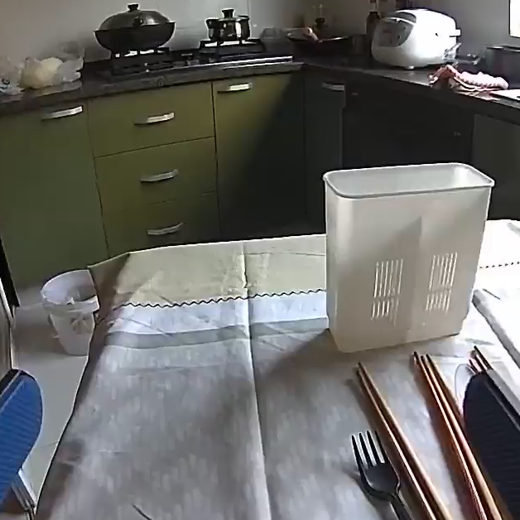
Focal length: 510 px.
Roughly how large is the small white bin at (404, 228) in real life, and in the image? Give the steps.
Physical size ≈ 16.6 cm
Opposite edges: (408, 166), (412, 341)
Size in pixels = √((412 - 408)² + (341 - 166)²) = 175 px
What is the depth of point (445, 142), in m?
1.375
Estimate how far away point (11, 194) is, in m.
1.689
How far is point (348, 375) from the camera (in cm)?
43.5
